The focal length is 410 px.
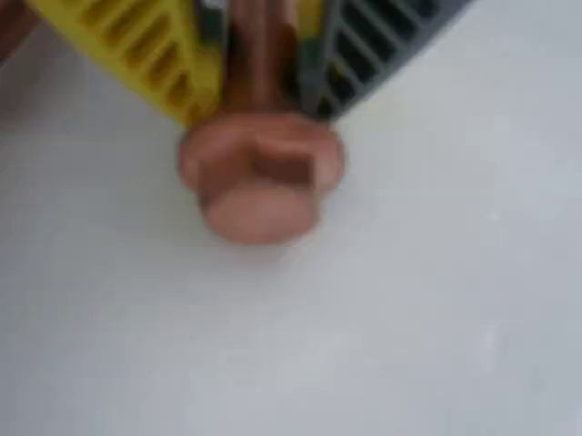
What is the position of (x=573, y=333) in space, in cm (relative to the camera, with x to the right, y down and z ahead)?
(9.9, 4.1, 14.0)

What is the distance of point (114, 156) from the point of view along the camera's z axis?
112 mm

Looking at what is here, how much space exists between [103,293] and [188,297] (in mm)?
26

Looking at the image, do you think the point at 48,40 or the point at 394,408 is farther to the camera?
the point at 394,408

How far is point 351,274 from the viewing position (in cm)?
12.8

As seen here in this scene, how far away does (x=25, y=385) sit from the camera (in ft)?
0.451

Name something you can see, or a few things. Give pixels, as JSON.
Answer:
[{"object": "copper-coloured bolt", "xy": [261, 176]}]

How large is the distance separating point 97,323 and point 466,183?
0.395 ft

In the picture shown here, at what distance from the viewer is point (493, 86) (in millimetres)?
115

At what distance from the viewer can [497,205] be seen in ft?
0.406

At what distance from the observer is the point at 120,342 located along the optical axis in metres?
0.133

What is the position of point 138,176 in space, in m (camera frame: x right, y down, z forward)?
(-0.039, -0.010, 0.114)

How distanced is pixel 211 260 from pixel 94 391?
0.063 meters

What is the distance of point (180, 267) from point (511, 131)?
0.342 ft

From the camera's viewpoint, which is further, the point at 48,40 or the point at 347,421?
the point at 347,421

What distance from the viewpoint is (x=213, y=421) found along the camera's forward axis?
0.472ft

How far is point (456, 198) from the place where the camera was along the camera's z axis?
0.122 m
